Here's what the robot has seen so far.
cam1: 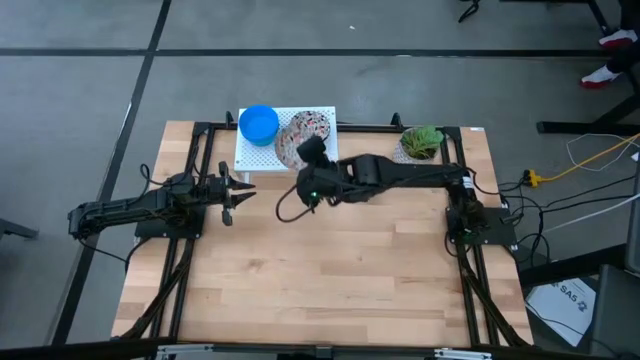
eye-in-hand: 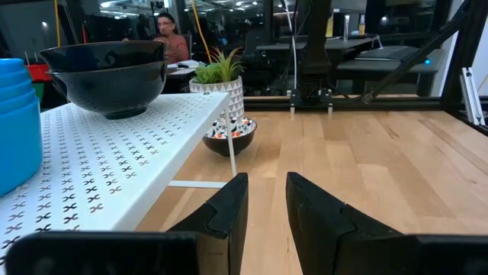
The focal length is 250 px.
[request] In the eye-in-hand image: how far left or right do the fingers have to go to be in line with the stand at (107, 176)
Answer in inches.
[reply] About 3.9 inches to the left, I think.
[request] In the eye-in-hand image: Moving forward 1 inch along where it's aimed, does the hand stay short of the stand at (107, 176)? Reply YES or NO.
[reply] YES
